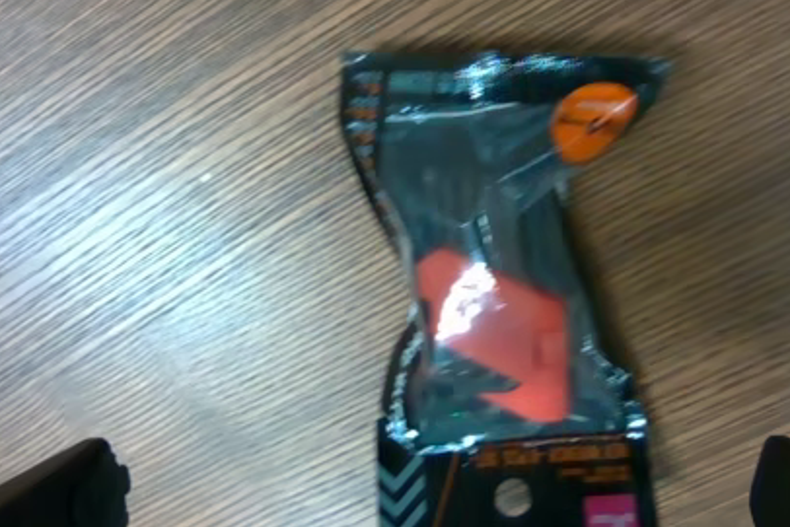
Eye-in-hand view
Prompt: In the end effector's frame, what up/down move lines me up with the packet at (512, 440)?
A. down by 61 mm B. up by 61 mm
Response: A.

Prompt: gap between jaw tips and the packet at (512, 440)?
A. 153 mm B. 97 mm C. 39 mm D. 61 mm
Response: B.

